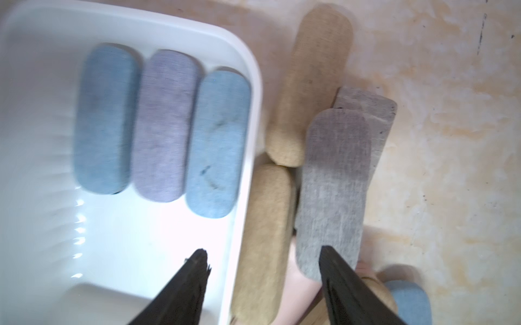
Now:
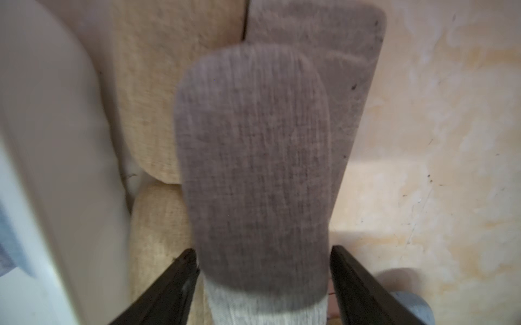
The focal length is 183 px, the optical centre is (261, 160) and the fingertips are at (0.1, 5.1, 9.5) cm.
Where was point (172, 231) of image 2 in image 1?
[280, 188]
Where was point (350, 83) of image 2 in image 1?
[379, 130]
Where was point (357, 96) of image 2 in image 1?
[382, 136]
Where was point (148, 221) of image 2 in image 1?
[265, 182]
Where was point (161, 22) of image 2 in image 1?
[303, 94]
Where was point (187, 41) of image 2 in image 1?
[312, 102]
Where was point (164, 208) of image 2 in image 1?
[276, 176]
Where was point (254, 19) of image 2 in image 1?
[339, 98]
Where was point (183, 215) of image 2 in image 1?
[287, 180]
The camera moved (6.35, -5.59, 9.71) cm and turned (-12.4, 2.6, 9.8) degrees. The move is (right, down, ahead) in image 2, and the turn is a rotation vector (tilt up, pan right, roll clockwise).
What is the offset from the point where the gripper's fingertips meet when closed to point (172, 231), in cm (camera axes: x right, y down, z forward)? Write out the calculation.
In image 1: (280, 188)
Lens distortion: small
Corrected for the turn = (280, 188) rotated by (12.4, -2.6, -9.8) degrees = (273, 145)
Shift in x = 273 - 172 = 101 px
Pixels from centre = 273 - 261 = 12 px
Depth = (focal length · move right - pixels from centre · move ahead) / shift = (183 · 6.35 - 12 · 9.71) / 101 = (1162.05 - 116.52) / 101 = 1045.53 / 101 = 10.4 cm
Right of the camera ≈ -5.0 cm
Down from the camera ≈ 3.8 cm
Offset = (right, down, depth) - fingertips = (-5.0, 3.8, 10.4) - (0.1, 5.1, 9.5) = (-5.1, -1.3, 0.9) cm
Is that point where the fingertips would close? no
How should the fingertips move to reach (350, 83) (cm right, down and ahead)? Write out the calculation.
In image 1: (379, 130)
Lens distortion: small
Corrected for the turn = (379, 130) rotated by (12.4, -2.6, -9.8) degrees = (365, 68)
Shift in x = 365 - 350 = 15 px
Pixels from centre = 365 - 261 = 104 px
Depth = (focal length · move right - pixels from centre · move ahead) / shift = (183 · 6.35 - 104 · 9.71) / 15 = (1162.05 - 1009.84) / 15 = 152.21 / 15 = 10.1 cm
Right of the camera ≈ 4.8 cm
Down from the camera ≈ -3.9 cm
Offset = (right, down, depth) - fingertips = (4.8, -3.9, 10.1) - (0.1, 5.1, 9.5) = (4.7, -9.0, 0.6) cm
Is that point where the fingertips would close? no
